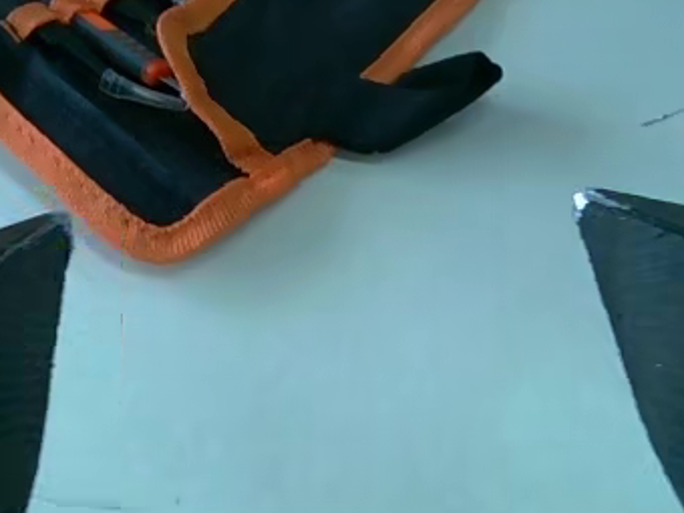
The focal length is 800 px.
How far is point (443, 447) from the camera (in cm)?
15.5
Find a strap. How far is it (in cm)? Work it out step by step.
Position in the image: (373, 117)
Edges: (318, 126), (487, 89)
Size in pixels = sqrt((487 - 318)^2 + (126 - 89)^2) = 173 px
True size: about 4.5 cm
Distance = focal length * true size / size in pixels = 800 * 4.5 / 173 = 20.8 cm
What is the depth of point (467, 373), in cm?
16.5
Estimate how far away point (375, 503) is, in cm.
14.8
